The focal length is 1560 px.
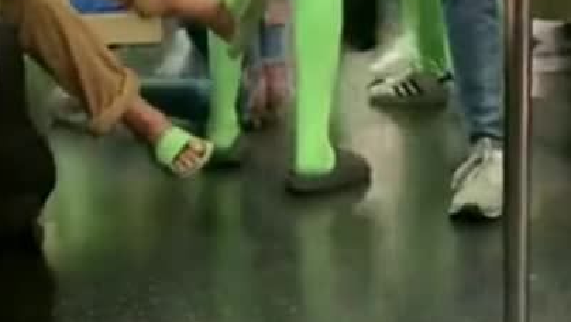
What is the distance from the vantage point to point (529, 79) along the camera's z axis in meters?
1.78

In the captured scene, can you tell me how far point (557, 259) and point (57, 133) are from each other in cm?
133

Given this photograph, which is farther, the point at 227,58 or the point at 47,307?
the point at 227,58

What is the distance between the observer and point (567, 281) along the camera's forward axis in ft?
7.04

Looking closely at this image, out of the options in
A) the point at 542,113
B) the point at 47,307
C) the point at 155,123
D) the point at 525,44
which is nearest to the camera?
the point at 525,44

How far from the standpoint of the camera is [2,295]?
7.13 feet

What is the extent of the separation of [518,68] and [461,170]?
828 millimetres

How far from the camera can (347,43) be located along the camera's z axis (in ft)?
14.3

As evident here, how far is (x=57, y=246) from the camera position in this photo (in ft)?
7.96

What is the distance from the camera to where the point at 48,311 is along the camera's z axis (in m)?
2.10

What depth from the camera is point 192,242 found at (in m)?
2.42

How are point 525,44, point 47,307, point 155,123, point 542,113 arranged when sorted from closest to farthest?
point 525,44 → point 47,307 → point 155,123 → point 542,113

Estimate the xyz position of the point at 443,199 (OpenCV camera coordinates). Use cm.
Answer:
(27, 7, 262)

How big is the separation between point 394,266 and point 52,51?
1.95 ft

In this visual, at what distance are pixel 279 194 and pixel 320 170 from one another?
3.3 inches

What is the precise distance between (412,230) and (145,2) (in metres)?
0.58

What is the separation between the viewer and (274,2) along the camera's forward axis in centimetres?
309

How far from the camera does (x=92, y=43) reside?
2308 millimetres

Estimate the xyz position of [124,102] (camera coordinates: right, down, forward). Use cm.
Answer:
(-25, -9, 240)

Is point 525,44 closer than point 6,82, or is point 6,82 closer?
point 525,44

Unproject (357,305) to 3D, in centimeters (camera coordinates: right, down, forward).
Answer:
(10, 19, 208)

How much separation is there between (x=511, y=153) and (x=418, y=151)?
120 cm

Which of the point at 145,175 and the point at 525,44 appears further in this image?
the point at 145,175
